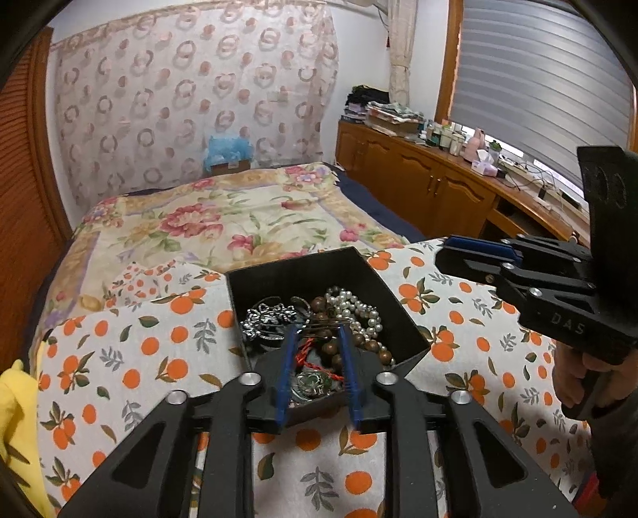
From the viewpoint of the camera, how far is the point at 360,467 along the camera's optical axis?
0.460 ft

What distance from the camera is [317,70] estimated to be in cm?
148.0

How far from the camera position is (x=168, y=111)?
123.4 centimetres

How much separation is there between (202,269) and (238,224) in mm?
358

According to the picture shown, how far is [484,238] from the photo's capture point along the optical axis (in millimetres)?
1109

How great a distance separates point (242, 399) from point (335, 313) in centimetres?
16.6

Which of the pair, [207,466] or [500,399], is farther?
[500,399]

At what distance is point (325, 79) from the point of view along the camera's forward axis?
156.5 cm

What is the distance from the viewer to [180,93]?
46.97 inches

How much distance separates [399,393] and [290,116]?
207.2cm

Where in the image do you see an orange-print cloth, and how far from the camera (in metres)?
(132, 359), 0.175 metres

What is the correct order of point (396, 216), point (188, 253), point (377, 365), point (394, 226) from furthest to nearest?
point (396, 216) > point (394, 226) > point (188, 253) > point (377, 365)

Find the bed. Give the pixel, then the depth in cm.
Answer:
(239, 215), 91.9 cm

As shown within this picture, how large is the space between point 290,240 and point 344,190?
534 mm

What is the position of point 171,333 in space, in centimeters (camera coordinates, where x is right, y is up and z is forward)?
(-14.6, -6.1, 20.5)

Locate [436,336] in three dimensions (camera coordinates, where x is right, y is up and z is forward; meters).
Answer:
(0.126, -0.071, 0.237)

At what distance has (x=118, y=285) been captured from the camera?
21.09 inches

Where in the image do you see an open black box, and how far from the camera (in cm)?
[399,319], 19.4 cm

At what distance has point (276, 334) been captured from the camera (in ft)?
0.673

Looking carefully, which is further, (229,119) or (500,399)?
(229,119)
